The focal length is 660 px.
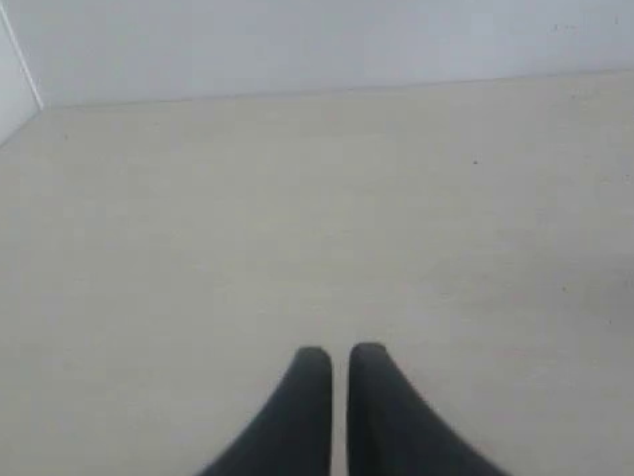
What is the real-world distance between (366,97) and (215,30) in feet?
0.525

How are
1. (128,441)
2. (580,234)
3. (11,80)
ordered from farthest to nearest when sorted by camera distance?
(11,80) > (580,234) > (128,441)

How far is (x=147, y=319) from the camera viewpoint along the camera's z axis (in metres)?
0.404

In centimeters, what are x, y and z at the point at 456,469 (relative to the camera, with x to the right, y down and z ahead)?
(1.6, 2.6, 7.4)

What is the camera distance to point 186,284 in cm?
42.8

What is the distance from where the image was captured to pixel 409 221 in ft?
1.505

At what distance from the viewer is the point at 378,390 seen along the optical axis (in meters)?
0.096

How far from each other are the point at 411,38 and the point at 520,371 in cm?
38.9

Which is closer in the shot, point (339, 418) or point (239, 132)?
point (339, 418)

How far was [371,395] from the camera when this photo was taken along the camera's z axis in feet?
0.307

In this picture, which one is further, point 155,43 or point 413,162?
point 155,43

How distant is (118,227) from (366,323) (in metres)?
0.216

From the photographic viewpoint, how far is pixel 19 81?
69.0cm

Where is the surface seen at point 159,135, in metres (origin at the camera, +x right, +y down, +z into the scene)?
(-0.146, -0.096, 0.623)

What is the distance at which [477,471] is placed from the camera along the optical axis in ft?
0.240

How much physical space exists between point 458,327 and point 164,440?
16.6 centimetres

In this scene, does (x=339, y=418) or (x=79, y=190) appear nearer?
(x=339, y=418)

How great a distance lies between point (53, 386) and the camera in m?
0.366

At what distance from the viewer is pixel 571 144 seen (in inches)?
20.53

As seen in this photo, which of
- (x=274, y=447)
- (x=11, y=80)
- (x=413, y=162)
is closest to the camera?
(x=274, y=447)

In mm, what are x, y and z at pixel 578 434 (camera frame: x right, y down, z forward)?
(120, 90, 300)

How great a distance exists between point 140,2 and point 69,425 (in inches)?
17.39

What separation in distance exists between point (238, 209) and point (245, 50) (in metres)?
0.229
